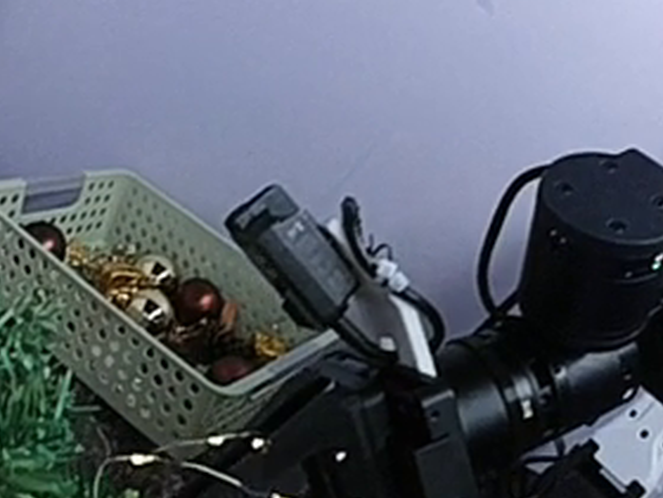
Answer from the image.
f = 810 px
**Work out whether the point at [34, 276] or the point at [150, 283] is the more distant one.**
the point at [150, 283]

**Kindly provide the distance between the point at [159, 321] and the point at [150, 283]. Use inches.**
2.4 in

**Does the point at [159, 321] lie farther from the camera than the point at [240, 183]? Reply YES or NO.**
NO

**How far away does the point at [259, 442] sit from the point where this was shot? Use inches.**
12.2 in

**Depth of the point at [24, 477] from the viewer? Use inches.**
6.1 in

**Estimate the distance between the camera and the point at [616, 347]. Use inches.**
12.4 in

